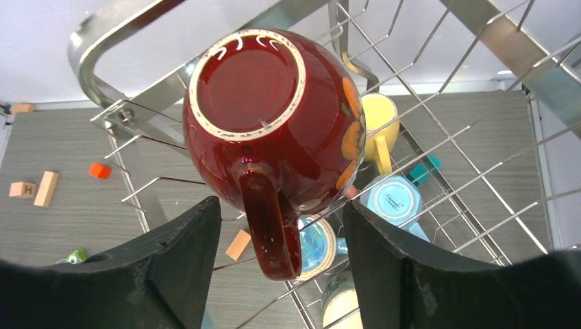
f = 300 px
1. When shrinking the frame from the left edge only, which survives the crop longest, the pale yellow mug at (380, 109) or the red mug at (275, 119)?
the pale yellow mug
2. If a divider were set up midway between the pale yellow mug at (380, 109) and the red mug at (275, 119), which compartment would the pale yellow mug at (380, 109) end up in, from the camera's view: left or right?
right
